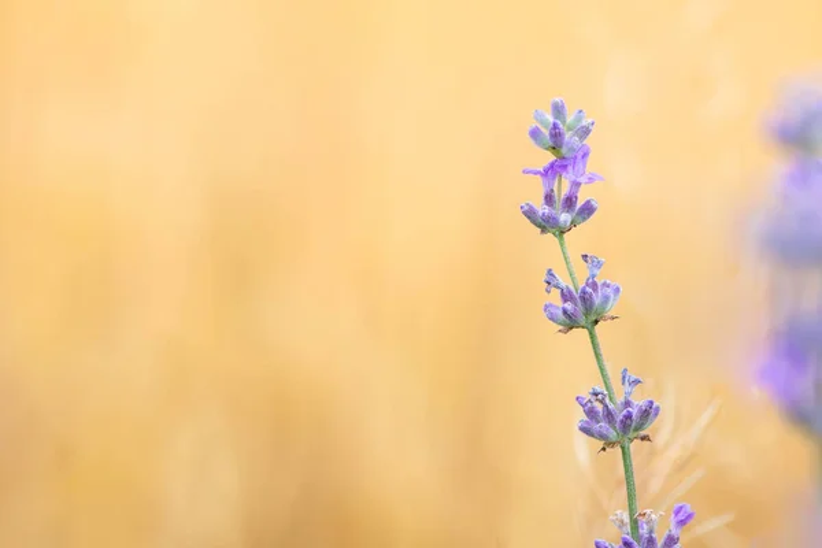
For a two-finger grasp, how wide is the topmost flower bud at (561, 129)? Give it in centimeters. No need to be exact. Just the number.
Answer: 1
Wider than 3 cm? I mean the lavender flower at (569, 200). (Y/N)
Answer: N
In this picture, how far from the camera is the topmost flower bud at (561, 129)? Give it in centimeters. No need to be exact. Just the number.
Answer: 24
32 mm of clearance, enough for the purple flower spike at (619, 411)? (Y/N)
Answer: Y
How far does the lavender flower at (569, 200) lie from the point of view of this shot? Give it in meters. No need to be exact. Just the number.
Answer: 0.25
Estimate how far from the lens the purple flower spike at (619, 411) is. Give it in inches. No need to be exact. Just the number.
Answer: 9
